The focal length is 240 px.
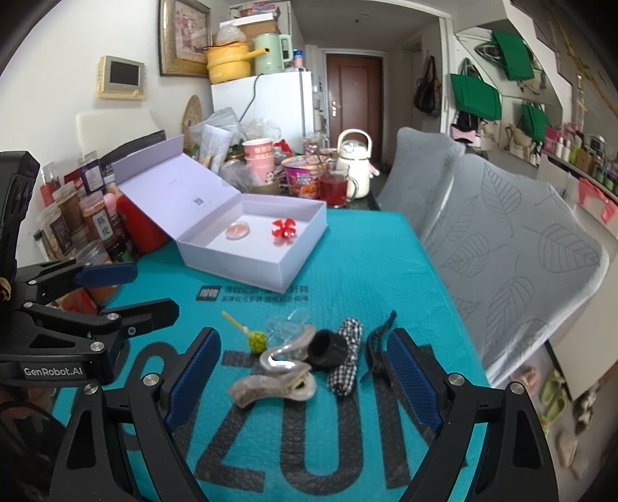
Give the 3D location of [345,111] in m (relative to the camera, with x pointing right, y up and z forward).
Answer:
(0.688, 2.472, 3.269)

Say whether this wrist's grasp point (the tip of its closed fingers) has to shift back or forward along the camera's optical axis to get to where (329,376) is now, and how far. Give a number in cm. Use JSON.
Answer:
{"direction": "forward", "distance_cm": 11.4}

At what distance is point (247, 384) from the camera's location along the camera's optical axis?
0.218 meters

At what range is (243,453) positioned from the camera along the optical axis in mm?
180

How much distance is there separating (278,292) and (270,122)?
0.745 m

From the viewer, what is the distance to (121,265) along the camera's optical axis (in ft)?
0.516

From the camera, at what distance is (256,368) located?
0.867ft

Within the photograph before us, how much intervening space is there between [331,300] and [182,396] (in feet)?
0.959

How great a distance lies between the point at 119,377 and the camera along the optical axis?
23.6 cm

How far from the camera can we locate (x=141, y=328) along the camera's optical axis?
10.6 centimetres

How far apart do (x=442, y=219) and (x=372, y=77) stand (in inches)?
148.00

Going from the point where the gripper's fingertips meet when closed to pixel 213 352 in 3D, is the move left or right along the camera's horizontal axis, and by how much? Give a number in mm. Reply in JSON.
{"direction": "left", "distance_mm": 44}

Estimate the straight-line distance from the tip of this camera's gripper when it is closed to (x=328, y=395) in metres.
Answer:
0.153

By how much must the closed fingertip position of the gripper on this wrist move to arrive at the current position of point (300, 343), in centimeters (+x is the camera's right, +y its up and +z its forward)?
(-0.4, -5.3, 12.7)

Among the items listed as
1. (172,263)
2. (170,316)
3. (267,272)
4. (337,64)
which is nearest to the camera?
(170,316)

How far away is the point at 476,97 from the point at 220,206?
6.221 ft

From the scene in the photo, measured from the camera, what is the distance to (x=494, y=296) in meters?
0.341

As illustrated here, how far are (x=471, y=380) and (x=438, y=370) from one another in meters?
0.225

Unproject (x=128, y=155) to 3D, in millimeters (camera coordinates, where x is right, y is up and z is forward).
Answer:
(-445, 277, 439)

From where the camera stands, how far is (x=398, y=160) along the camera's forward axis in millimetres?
905

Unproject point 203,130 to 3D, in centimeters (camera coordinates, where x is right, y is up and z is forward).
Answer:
(-34.3, 45.6, 67.1)

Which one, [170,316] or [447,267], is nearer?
[170,316]

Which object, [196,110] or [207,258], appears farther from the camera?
[196,110]

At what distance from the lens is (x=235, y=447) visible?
184 millimetres

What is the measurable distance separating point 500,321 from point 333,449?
0.363 meters

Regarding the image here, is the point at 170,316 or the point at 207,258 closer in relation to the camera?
the point at 170,316

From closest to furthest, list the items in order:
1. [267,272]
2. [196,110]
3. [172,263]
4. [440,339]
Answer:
[440,339] → [267,272] → [172,263] → [196,110]
